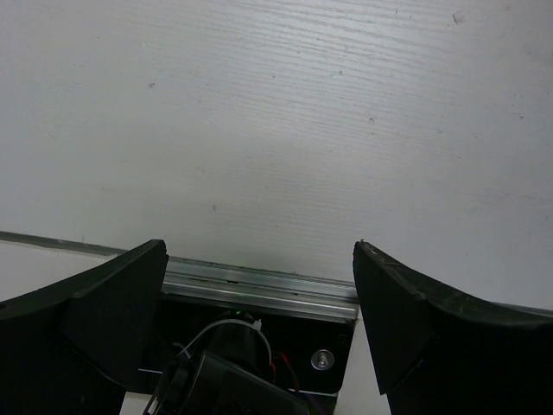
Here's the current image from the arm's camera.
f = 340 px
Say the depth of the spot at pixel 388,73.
25.2 cm, roughly.
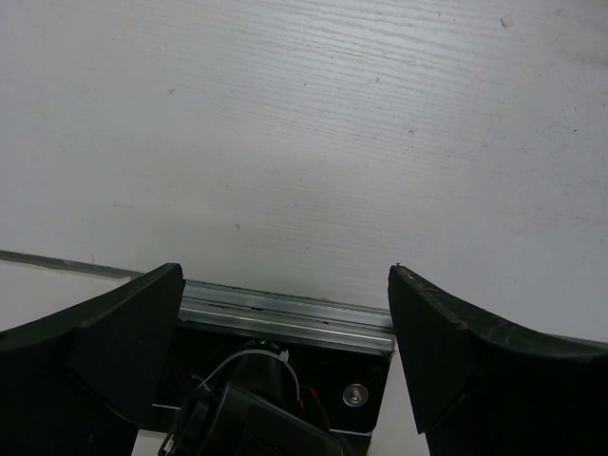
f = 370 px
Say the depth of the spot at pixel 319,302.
28.5 cm, roughly.
